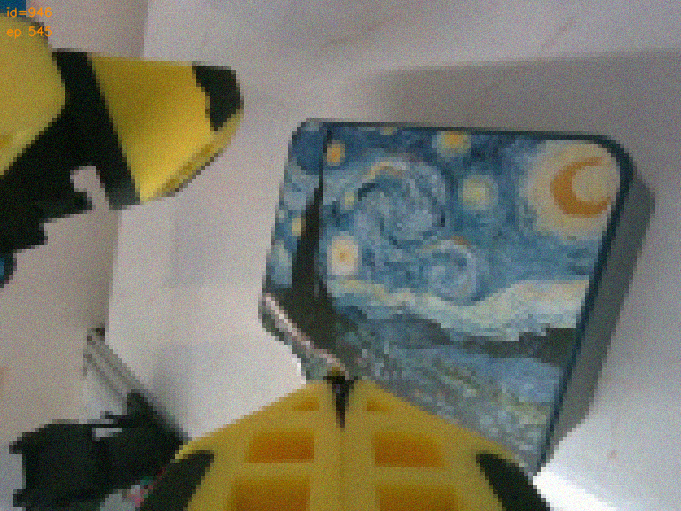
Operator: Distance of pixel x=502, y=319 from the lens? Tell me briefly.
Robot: Around 15.7 centimeters.
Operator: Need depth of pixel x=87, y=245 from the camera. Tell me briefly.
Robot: Looks like 68.8 centimeters.
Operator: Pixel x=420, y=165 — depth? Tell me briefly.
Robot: Somewhere near 18.5 centimeters.
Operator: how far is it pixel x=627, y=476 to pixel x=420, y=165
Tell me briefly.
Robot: roughly 17.0 centimeters
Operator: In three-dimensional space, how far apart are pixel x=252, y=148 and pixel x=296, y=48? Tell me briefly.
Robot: Around 9.9 centimeters, point to point.
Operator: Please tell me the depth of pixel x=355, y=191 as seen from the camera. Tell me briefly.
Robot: 21.0 centimeters from the camera.
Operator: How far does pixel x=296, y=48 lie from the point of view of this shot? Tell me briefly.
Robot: Close to 36.7 centimeters.
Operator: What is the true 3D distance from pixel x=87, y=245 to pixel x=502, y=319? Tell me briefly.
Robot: They're about 71.5 centimeters apart.
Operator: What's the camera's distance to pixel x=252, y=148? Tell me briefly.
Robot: Pixel x=252, y=148 sits about 40.6 centimeters away.
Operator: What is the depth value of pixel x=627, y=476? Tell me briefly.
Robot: Roughly 18.9 centimeters.
